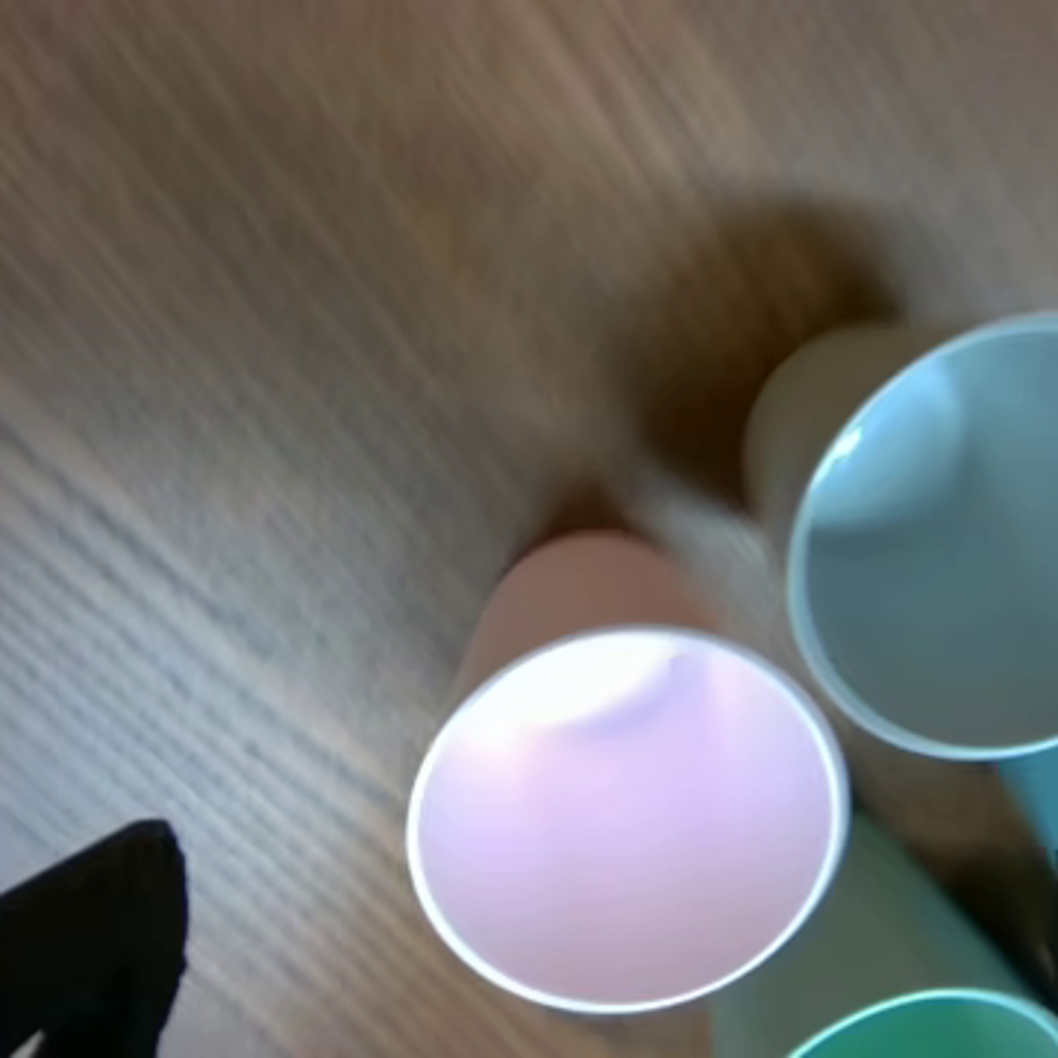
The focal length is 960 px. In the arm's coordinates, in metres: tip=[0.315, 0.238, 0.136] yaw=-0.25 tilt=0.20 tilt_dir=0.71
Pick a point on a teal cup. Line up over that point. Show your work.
Teal cup: at (889, 983)
Where the gripper would land: (574, 603)
Offset right in the picture ≈ 0.060 m
Offset up in the picture ≈ -0.079 m
Picture right, in the arm's axes = (cos(yaw), sin(yaw)) = (cos(-0.25), sin(-0.25)) = (0.969, -0.247)
Picture up, in the arm's axes = (-sin(yaw), cos(yaw)) = (0.247, 0.969)
Move = offset right × picture right + offset up × picture up = 0.060 × (0.969, -0.247) + (-0.079) × (0.247, 0.969) = (0.039, -0.091) m
Goal = tip + move = (0.315, 0.238) + (0.039, -0.091) = (0.354, 0.147) m
Length of the move = √(0.039² + (-0.091)²) = 0.099 m
Lined up before the move (within 0.02 m)? 0.099 ≥ 0.02, so no
